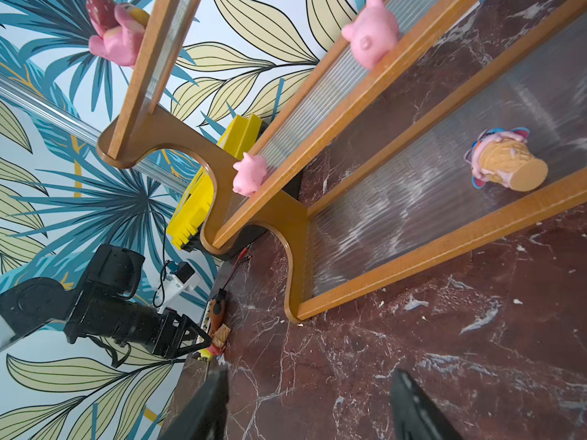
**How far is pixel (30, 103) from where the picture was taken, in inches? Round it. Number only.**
30

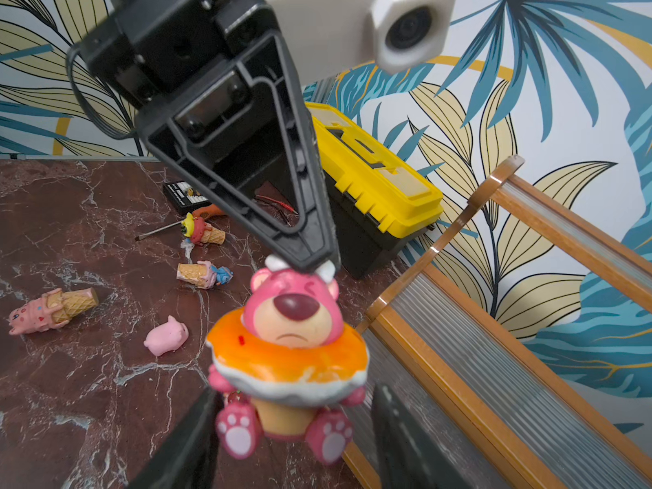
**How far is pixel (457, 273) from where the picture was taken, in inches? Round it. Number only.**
24

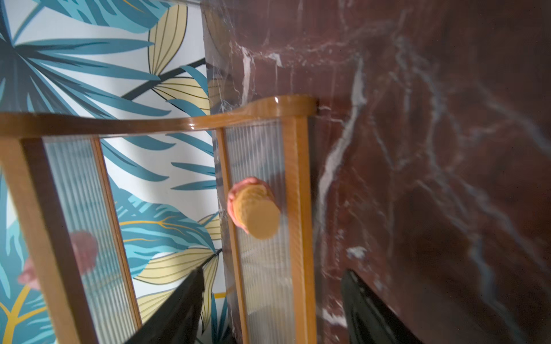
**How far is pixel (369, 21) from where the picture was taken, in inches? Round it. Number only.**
4

